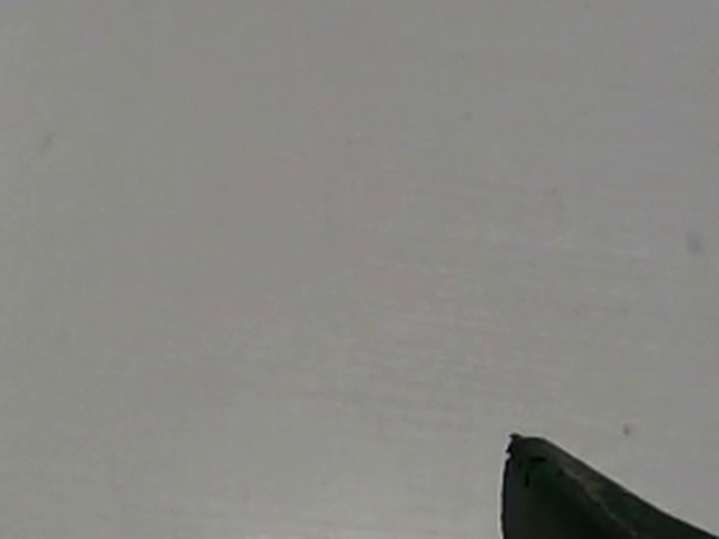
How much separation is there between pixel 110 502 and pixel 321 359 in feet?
0.177

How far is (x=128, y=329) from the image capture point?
0.215m

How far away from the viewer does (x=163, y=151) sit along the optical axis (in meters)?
0.243

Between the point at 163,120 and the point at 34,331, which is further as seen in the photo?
the point at 163,120

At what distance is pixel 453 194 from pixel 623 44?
70mm

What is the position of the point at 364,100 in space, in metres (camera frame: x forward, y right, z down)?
(0.256, 0.001, -0.042)

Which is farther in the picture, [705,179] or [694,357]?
[705,179]

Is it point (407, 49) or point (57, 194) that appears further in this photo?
point (407, 49)

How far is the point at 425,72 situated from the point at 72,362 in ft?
0.387

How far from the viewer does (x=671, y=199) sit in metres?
0.246

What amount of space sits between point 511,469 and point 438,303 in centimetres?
8.3

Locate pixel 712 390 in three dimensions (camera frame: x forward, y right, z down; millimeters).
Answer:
(218, 74, 26)

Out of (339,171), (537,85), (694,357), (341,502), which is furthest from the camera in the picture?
(537,85)

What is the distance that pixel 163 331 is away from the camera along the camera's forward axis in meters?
0.215

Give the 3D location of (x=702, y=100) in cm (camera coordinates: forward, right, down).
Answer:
(26.5, 8.6, -4.2)

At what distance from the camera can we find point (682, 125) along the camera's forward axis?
0.260 meters

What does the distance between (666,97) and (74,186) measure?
150 millimetres

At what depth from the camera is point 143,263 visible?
0.224 m

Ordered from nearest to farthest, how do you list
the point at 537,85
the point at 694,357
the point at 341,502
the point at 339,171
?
the point at 341,502 < the point at 694,357 < the point at 339,171 < the point at 537,85

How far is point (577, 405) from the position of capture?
0.214 metres

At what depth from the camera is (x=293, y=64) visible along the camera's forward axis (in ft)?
0.858

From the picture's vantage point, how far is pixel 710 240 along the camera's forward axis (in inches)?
9.48

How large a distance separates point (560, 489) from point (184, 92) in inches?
6.47
